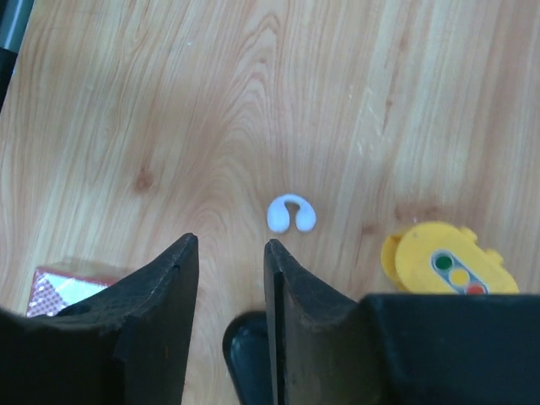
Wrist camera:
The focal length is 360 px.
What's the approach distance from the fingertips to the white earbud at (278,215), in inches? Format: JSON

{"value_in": 2}

